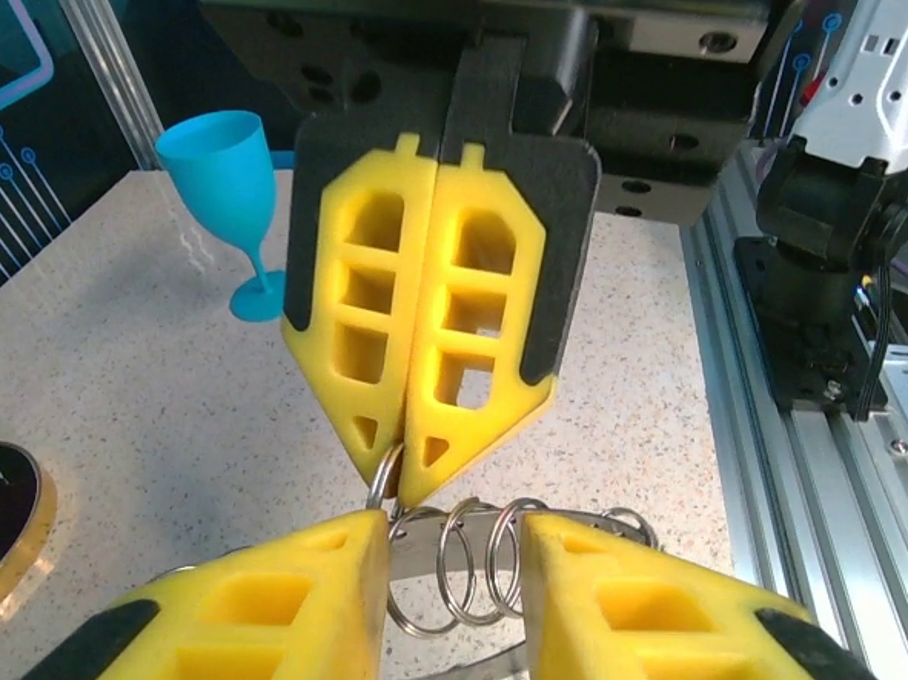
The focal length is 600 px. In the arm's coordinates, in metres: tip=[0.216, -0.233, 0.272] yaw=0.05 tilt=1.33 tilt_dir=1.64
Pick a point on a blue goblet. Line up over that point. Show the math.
Blue goblet: at (215, 157)
Where the gripper would land: below the image
Offset right in the image ≈ -0.185 m
Offset up in the image ≈ 0.359 m
Image right, in the arm's axes = (cos(yaw), sin(yaw)) = (cos(0.05), sin(0.05)) = (0.999, 0.050)
Image up, in the arm's axes = (-sin(yaw), cos(yaw)) = (-0.050, 0.999)
Move = offset right × image right + offset up × image up = -0.185 × (0.999, 0.050) + 0.359 × (-0.050, 0.999) = (-0.203, 0.349) m
New position = tip + move = (0.216, -0.233) + (-0.203, 0.349) = (0.013, 0.116) m
Length of the move = √((-0.203)² + 0.349²) = 0.404 m
Lined up before moving (within 0.02 m)? 0.404 ≥ 0.02, so no
